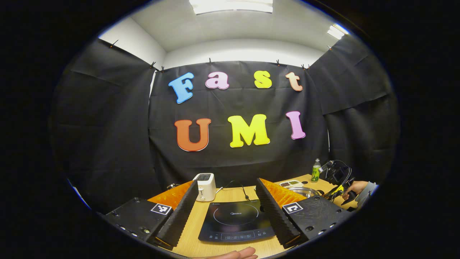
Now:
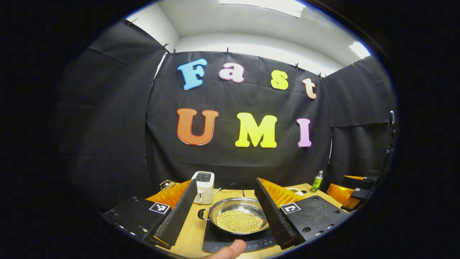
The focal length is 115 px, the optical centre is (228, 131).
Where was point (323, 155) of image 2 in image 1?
[321, 144]
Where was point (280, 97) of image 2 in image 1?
[265, 95]
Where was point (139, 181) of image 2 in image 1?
[150, 189]
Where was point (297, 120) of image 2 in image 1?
[287, 114]
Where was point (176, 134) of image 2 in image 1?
[177, 143]
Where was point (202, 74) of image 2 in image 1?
[190, 87]
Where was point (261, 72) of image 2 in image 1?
[244, 75]
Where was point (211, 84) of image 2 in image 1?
[201, 94]
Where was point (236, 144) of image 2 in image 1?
[231, 145]
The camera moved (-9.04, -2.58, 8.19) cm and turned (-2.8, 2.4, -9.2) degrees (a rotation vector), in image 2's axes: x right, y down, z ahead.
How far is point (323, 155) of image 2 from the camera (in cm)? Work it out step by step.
Match in image 1: (321, 144)
Lens distortion: too large to triangulate
Depth by eye ≈ 83.0 cm
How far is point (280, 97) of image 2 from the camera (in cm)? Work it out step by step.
Match in image 1: (265, 95)
Lens distortion: too large to triangulate
Depth by eye ≈ 88.7 cm
